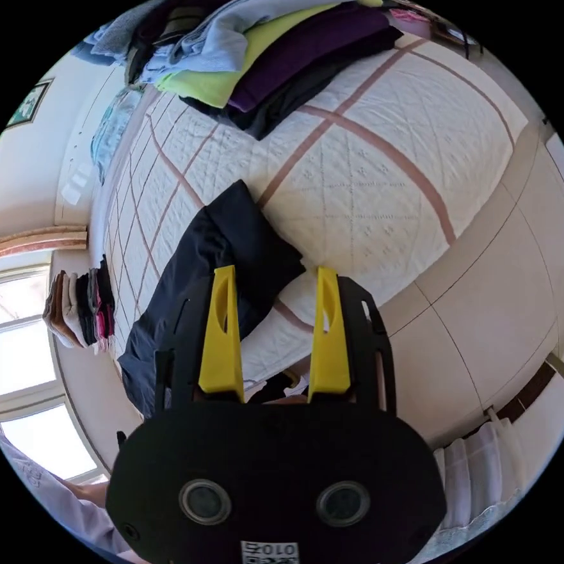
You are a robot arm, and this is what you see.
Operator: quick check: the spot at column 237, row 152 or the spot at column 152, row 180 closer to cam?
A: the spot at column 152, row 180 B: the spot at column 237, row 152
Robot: B
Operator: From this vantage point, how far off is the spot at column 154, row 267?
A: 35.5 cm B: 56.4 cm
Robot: A
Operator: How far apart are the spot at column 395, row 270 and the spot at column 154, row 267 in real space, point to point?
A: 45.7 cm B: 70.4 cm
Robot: A
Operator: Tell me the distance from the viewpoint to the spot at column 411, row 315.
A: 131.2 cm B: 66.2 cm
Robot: B
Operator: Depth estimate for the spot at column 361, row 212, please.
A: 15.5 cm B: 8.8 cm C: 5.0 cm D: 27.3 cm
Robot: A
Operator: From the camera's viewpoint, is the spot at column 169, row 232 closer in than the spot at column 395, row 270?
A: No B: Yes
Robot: A
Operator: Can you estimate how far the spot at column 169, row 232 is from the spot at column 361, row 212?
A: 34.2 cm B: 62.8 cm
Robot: A
